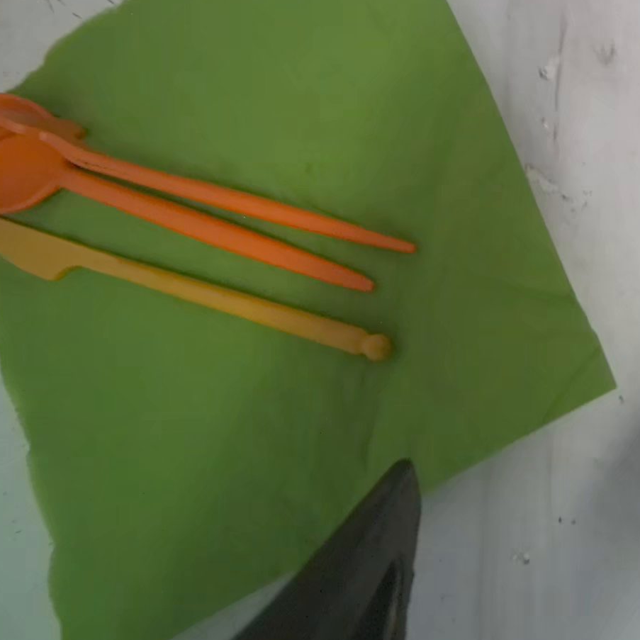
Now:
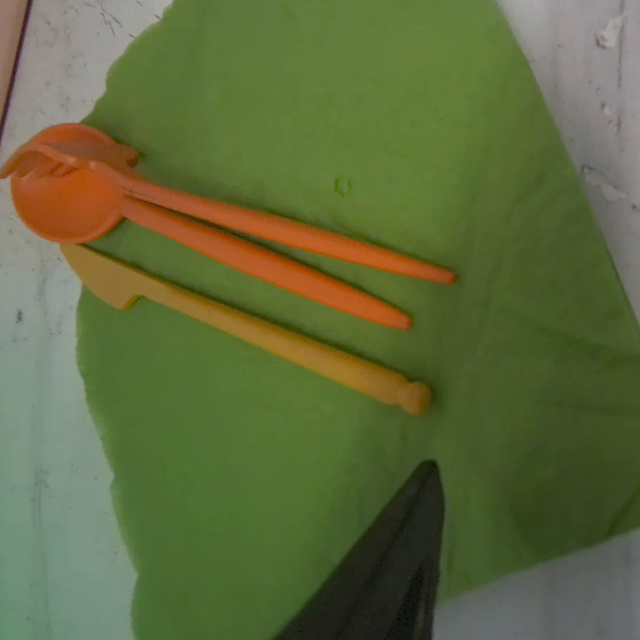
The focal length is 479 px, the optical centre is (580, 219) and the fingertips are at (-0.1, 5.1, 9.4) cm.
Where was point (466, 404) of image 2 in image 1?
[424, 348]
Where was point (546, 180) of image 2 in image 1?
[499, 172]
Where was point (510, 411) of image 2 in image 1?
[465, 348]
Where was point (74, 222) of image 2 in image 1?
[0, 191]
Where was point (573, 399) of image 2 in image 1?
[515, 335]
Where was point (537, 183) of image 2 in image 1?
[492, 175]
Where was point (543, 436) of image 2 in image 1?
[495, 363]
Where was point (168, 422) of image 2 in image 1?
[102, 388]
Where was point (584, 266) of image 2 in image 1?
[528, 238]
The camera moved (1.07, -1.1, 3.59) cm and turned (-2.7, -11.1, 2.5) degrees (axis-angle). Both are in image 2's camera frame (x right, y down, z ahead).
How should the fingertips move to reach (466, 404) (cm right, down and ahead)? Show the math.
Same point in image 1: (424, 348)
Lens distortion: small
Corrected for the turn = (424, 348) rotated by (2.7, 11.1, -2.5) degrees = (528, 324)
Disparity in y = 324 - 404 = -80 px
Pixels from centre = 324 - 219 = 105 px
Depth = (focal length × move down - pixels from centre × move ahead) / disparity = (479 × (-1.1) - 105 × 3.59) / (-80) = (-526.9 - 376.95) / (-80) = -903.85 / (-80) = 11.3 cm
Right of the camera ≈ -2.7 cm
Down from the camera ≈ 4.1 cm
Offset = (right, down, depth) - fingertips = (-2.7, 4.1, 11.3) - (-0.1, 5.1, 9.4) = (-2.6, -1.0, 1.9) cm
Would the fingertips close on that exact spot? no
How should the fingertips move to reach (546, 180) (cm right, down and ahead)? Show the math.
Same point in image 1: (499, 172)
Lens distortion: small
Corrected for the turn = (499, 172) rotated by (2.7, 11.1, -2.5) degrees = (590, 151)
Disparity in x = 590 - 546 = 44 px
Pixels from centre = 590 - 580 = 10 px
Depth = (focal length × move right - pixels from centre × move ahead) / disparity = (479 × 1.07 - 10 × 3.59) / 44 = (512.53 - 35.9) / 44 = 476.63 / 44 = 10.8 cm
Right of the camera = (x - centre x) × depth / focal length = (546 - 580) × 10.8 / 479 = -0.8 cm
Down from the camera = (y - centre y) × depth / focal length = (180 - 219) × 10.8 / 479 = -0.9 cm
Offset = (right, down, depth) - fingertips = (-0.8, -0.9, 10.8) - (-0.1, 5.1, 9.4) = (-0.7, -6.0, 1.4) cm
Would the fingertips close on that exact spot? no
